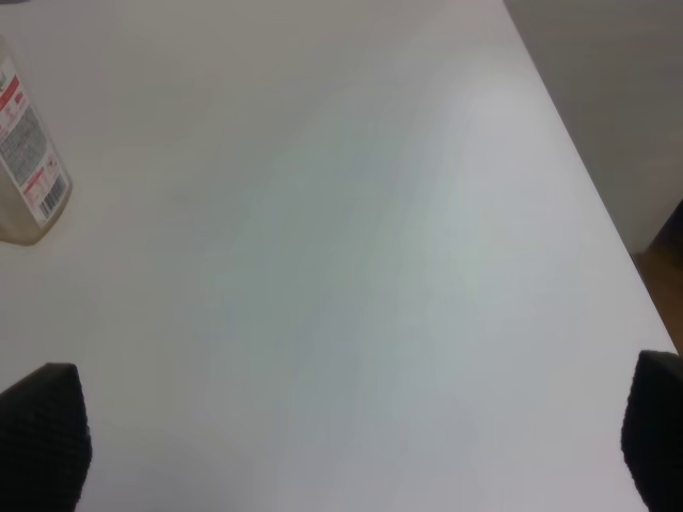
The camera's distance to the bottle at (27, 160) comes out to 386 mm.
Relative to the gripper, the bottle at (27, 160) is on the left.
